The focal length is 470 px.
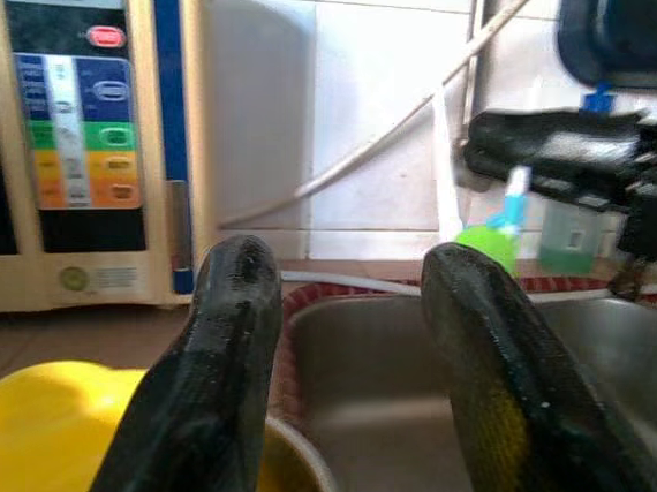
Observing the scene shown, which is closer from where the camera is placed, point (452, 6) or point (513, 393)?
point (513, 393)

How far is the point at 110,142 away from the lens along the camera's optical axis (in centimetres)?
31.1

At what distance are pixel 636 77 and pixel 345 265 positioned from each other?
381mm

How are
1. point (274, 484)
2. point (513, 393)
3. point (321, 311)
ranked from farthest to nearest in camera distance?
point (321, 311) > point (274, 484) > point (513, 393)

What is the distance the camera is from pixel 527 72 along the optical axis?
529 millimetres

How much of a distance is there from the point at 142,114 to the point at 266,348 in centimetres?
28.3

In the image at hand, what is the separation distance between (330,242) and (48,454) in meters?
0.37

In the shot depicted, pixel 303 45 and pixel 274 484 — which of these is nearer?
pixel 274 484

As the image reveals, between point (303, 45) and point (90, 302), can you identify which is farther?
point (303, 45)

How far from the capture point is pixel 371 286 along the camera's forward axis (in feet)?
1.53

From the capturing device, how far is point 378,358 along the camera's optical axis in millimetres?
479

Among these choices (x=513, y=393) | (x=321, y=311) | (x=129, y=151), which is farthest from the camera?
(x=321, y=311)

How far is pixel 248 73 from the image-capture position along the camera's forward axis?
1.564 feet

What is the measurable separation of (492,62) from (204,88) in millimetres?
344

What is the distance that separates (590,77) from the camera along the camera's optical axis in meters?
0.53

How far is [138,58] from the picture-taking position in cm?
30.2

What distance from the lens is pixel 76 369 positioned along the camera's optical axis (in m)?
0.22

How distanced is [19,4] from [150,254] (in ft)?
0.57

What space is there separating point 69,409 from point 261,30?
398 millimetres

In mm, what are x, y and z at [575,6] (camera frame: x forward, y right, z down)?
(497, 264, -256)

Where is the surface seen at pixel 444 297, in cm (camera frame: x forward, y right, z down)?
(8.8, 2.2, 1.0)

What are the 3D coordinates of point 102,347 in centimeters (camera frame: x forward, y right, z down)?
(32.7, -16.1, 7.2)

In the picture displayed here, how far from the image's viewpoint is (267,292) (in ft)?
0.28
